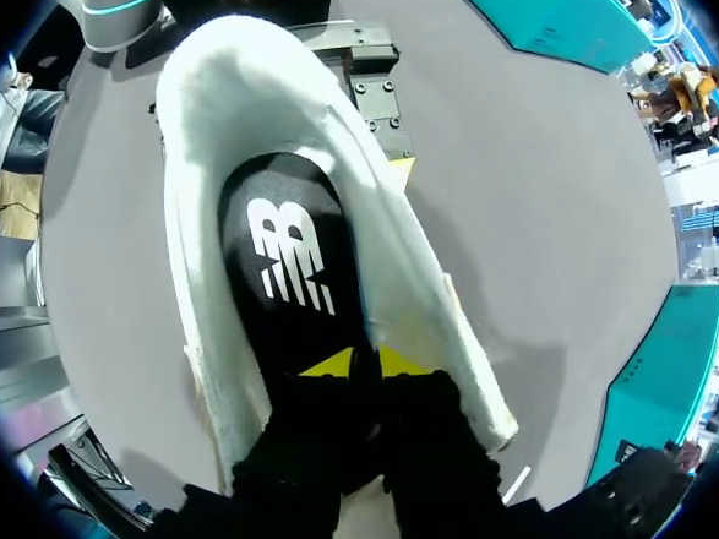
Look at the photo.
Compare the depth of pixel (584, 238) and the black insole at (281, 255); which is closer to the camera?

black insole at (281, 255)

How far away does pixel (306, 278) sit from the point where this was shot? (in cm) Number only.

11.3

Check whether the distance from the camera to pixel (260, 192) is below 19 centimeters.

Yes

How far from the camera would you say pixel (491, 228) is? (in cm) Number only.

16.3

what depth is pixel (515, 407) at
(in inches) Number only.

6.5

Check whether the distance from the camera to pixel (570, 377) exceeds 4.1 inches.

Yes

